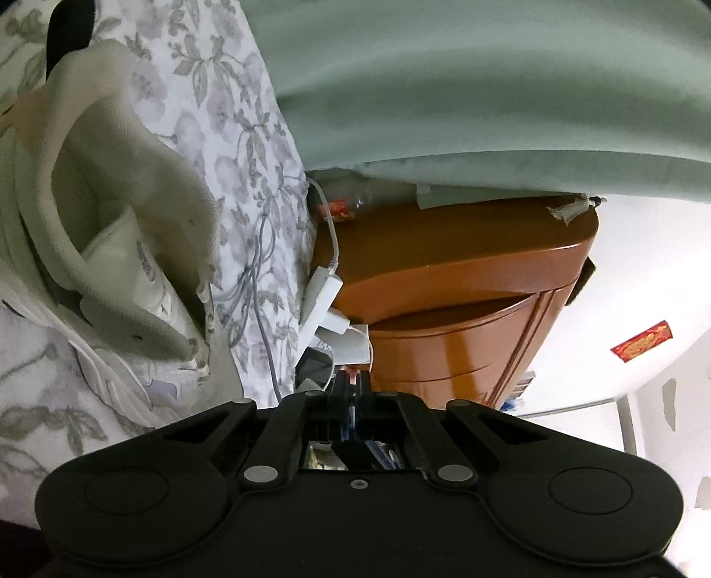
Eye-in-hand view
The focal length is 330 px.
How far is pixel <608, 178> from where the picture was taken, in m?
0.453 metres
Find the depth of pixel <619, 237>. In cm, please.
68.3 centimetres
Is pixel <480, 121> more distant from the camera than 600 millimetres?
no
